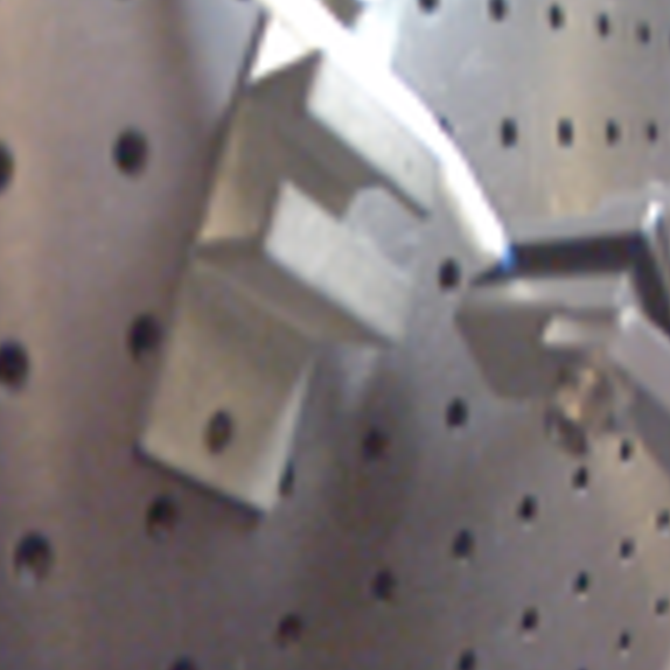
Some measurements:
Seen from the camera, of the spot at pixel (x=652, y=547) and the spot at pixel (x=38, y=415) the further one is the spot at pixel (x=652, y=547).
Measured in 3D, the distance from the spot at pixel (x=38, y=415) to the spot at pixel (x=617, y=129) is 173 millimetres.
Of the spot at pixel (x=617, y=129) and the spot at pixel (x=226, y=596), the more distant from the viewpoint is the spot at pixel (x=617, y=129).
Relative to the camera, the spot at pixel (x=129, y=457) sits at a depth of 122 millimetres.
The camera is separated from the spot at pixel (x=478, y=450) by 173 millimetres.
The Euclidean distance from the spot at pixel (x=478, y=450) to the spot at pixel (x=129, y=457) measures 86 millimetres.
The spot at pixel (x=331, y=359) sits 147 millimetres from the camera.
